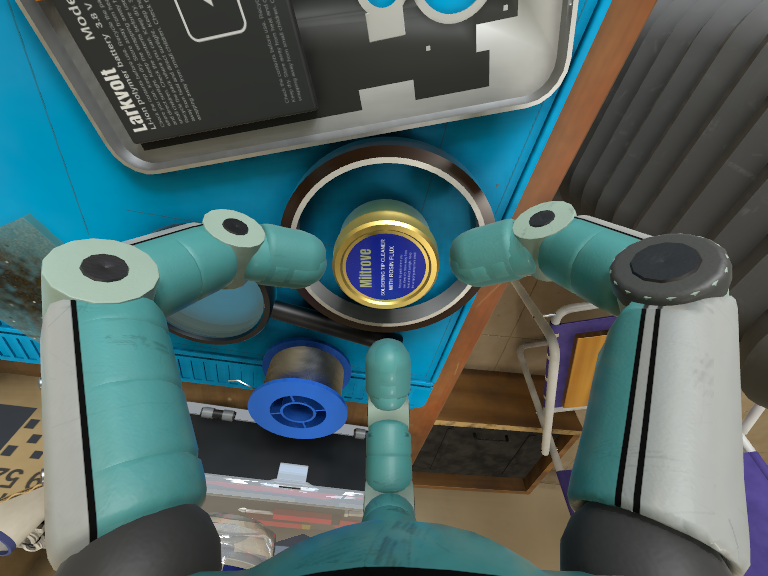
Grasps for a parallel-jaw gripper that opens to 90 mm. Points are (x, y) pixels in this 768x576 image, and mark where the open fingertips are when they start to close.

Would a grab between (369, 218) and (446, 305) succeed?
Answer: No

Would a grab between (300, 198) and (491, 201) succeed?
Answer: No

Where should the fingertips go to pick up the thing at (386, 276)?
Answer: [[310, 243], [460, 244]]

